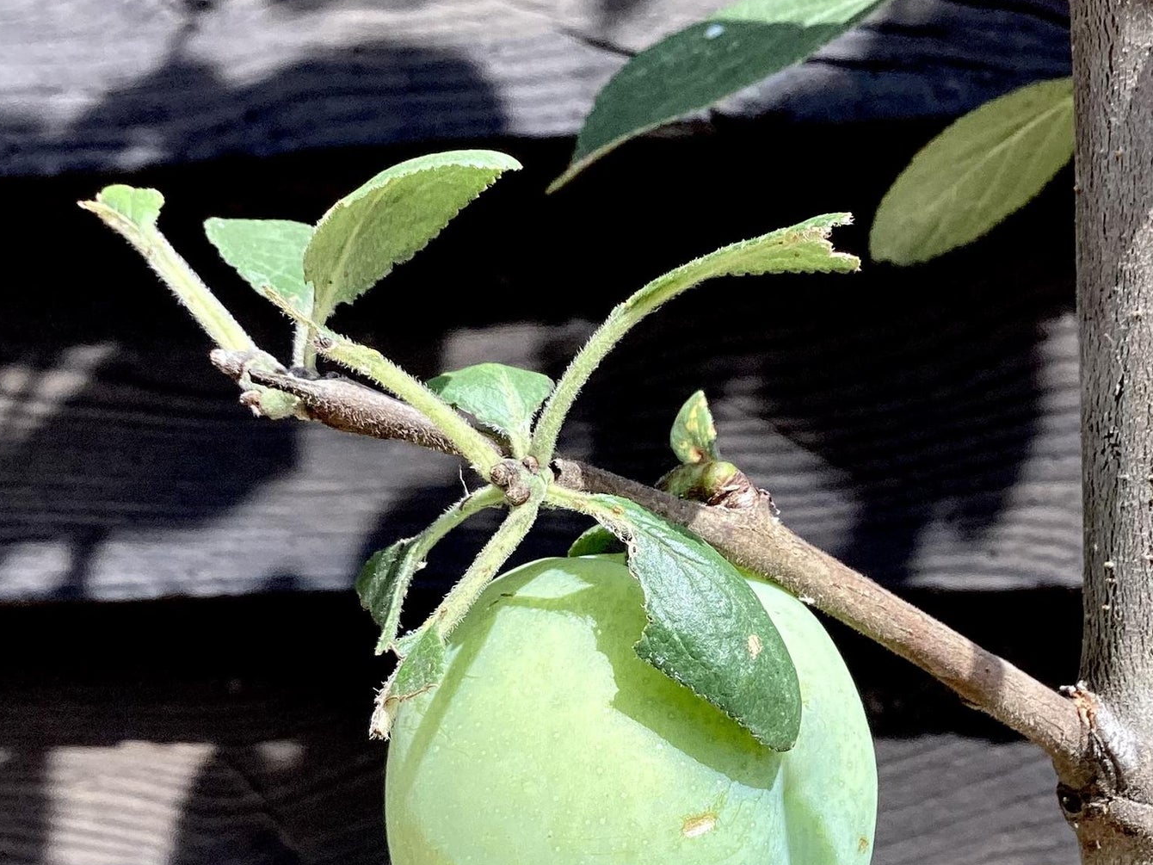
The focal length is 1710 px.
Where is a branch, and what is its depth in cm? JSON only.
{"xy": [761, 558], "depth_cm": 14.9}
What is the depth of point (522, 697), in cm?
14.3
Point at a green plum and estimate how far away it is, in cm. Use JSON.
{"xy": [622, 824], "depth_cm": 14.1}
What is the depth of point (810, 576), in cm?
14.7
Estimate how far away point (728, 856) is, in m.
0.145
